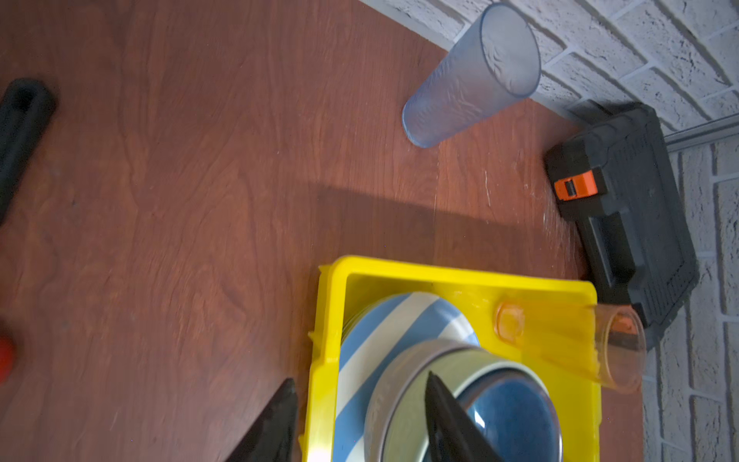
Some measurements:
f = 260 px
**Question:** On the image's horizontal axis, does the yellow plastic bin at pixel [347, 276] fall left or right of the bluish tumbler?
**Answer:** left

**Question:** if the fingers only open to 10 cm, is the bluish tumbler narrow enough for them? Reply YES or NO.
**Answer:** YES

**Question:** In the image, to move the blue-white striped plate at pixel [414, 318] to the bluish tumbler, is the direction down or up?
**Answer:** up

